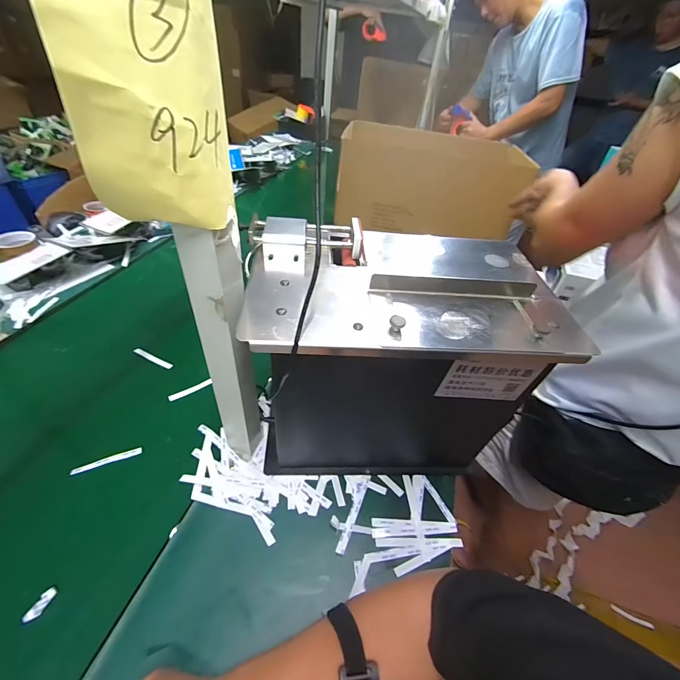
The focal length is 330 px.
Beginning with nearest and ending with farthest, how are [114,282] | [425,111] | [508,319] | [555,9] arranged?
[508,319], [114,282], [555,9], [425,111]

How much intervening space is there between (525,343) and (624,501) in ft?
1.365

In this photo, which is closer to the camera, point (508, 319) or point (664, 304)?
point (508, 319)

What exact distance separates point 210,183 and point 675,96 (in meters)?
0.422

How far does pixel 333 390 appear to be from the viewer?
1.514ft

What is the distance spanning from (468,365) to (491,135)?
144.1 centimetres

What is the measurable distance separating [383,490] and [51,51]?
20.72 inches

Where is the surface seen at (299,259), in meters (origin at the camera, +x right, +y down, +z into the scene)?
(-0.047, -0.092, 0.378)

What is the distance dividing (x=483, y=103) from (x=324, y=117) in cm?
92.2

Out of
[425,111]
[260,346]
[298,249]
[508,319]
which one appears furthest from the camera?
[425,111]

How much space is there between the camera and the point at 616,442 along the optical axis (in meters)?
0.483

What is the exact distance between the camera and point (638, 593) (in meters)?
1.200

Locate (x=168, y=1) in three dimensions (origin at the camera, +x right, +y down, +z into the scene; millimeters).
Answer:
(-90, -177, 173)

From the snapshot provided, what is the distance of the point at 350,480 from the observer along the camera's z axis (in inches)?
19.58

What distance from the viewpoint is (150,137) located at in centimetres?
19.7

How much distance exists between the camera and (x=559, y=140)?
1436 mm

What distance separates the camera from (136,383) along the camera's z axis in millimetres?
612

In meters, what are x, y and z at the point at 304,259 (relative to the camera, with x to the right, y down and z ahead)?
(-0.040, -0.092, 0.379)

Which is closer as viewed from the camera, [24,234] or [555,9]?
[24,234]

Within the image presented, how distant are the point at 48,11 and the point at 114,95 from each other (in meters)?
0.034

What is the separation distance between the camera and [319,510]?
1.508ft

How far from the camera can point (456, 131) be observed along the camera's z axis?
146.9 centimetres

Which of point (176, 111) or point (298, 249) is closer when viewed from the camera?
point (176, 111)
